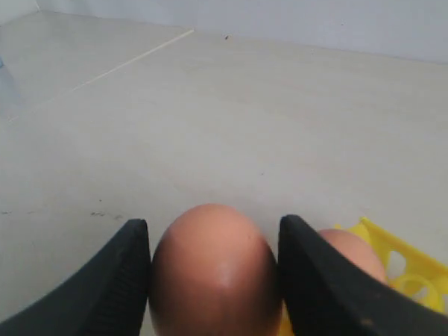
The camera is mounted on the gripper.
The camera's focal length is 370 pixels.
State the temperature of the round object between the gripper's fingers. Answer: Can't tell from the photo.
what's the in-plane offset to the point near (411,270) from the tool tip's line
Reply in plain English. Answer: For the TCP to aim directly at the point near (411,270), the required in-plane correction is 9.5 centimetres to the right and 4.5 centimetres down.
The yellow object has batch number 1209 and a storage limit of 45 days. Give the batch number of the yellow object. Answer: The batch number of the yellow object is 1209.
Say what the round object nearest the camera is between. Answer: It is between the two dark fingers of the gripper.
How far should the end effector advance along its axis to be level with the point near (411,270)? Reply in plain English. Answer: The point near (411,270) lies ahead of the gripper tips, along the gripper axis, by 4.1 centimetres.
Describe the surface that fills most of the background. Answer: A plain, pale greyish surface.
